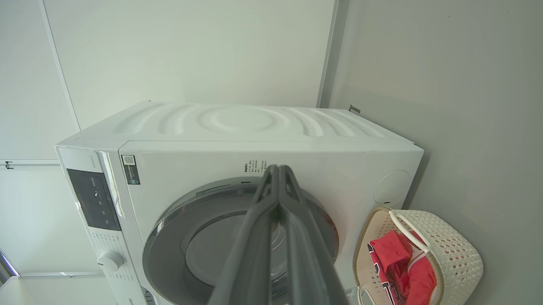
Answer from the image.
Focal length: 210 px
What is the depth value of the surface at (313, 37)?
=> 0.819 m
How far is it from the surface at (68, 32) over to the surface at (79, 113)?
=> 0.287 m
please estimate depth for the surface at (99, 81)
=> 0.749 m
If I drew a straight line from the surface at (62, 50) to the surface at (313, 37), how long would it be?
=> 0.919 m
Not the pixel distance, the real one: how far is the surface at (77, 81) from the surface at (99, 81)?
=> 0.080 m
